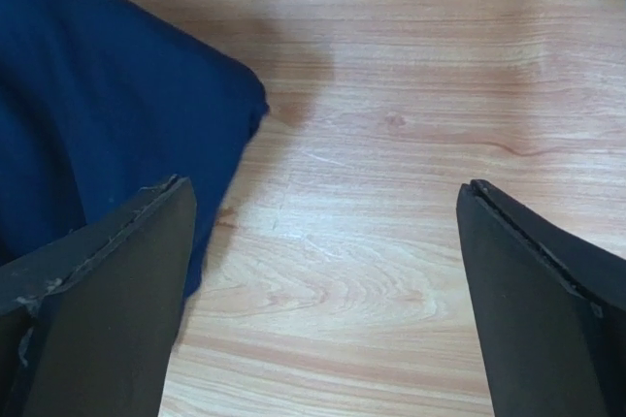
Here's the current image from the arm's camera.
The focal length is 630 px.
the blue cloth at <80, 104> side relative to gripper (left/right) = Left.
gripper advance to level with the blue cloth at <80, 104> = 12.7 cm.
